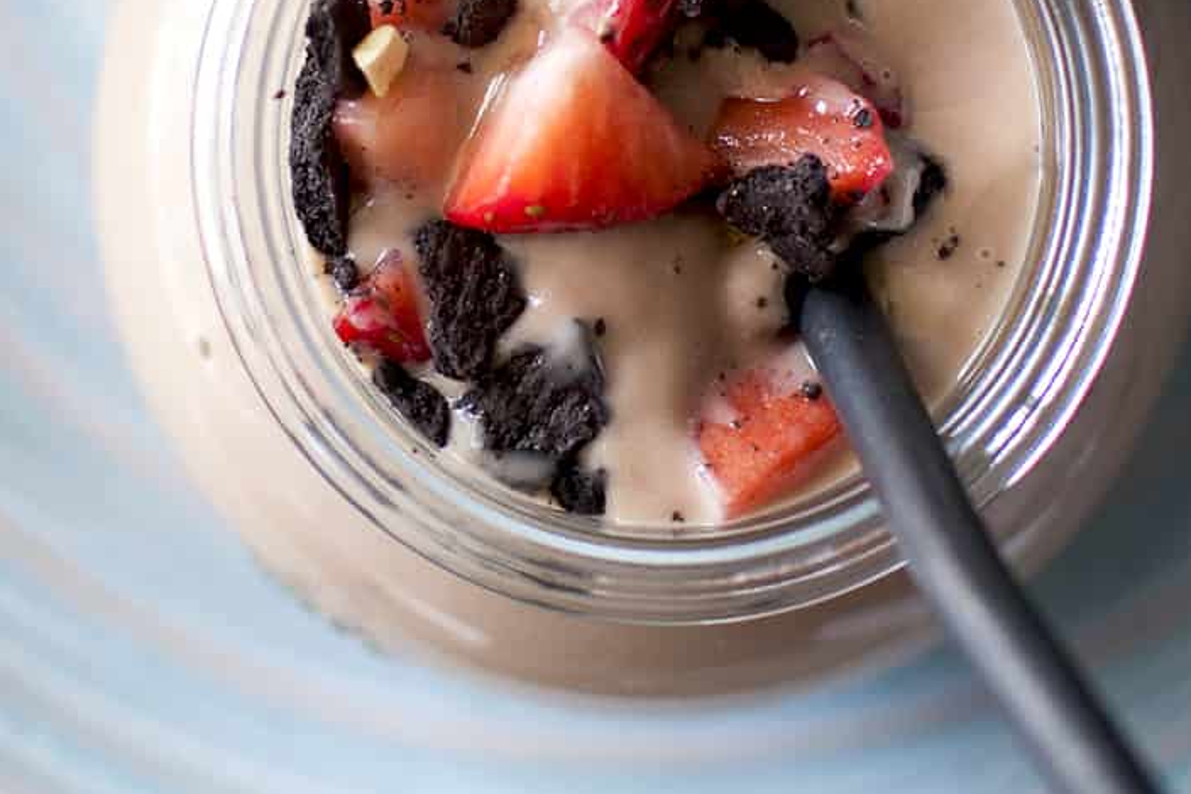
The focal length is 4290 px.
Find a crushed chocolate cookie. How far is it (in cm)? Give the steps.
Location: (318, 163)
Endpoints: (310, 53), (329, 258)
Size in the image = sqrt((329 - 310)^2 + (258 - 53)^2) = 206 px
Real size: about 1.5 cm
Depth = focal length * real size / size in the image = 4290 * 1.5 / 206 = 31.2 cm
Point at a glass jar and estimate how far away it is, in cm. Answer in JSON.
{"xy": [264, 270], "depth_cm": 32.1}
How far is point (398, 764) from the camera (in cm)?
36.7
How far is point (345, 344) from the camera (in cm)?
31.7
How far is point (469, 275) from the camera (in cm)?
31.4
